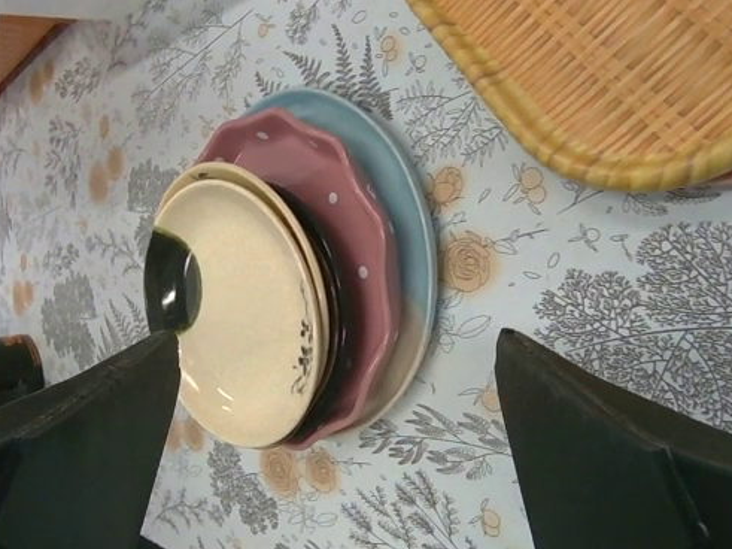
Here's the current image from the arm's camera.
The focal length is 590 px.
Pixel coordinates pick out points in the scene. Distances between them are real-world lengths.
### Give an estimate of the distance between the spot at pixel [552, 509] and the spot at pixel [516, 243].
17.0 cm

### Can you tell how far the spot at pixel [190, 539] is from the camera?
48.5 cm

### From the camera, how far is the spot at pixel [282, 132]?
32.8 cm

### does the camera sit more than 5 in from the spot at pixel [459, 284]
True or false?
true

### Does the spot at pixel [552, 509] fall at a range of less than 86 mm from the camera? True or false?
false

